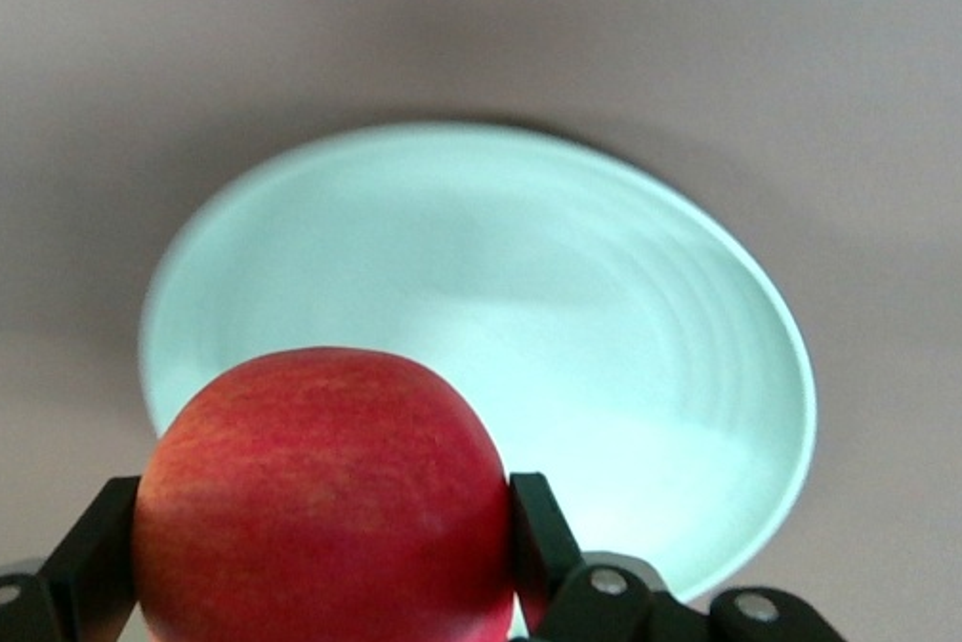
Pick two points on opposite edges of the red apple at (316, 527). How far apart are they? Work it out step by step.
Physical span ≈ 7.1 cm
Edges: (134, 527), (508, 527)
Span in pixels = 508 − 134 = 374 px
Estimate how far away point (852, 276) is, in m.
0.228
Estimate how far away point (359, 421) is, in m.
0.137
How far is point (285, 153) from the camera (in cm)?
24.2
